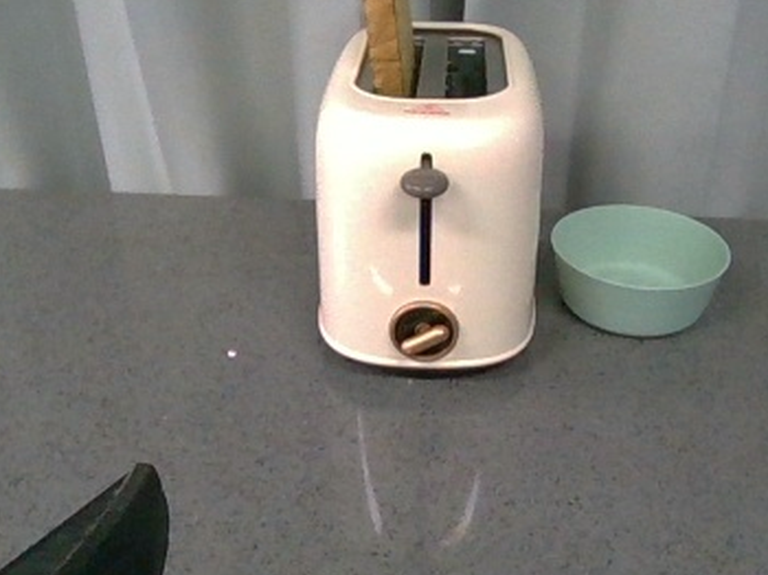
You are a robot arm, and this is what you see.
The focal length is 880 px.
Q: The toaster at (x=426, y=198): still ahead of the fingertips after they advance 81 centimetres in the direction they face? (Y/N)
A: N.
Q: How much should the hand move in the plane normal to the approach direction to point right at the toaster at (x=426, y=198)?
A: Left by 1.0 centimetres, down by 10.5 centimetres.
